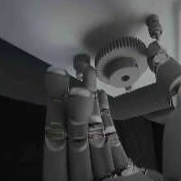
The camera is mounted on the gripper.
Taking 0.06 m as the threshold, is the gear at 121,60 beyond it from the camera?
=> Yes.
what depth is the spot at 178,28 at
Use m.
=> I'd estimate 0.102 m.
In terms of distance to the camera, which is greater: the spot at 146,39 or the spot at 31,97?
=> The spot at 31,97 lies farther out.
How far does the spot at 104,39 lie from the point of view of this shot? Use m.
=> Around 0.135 m.
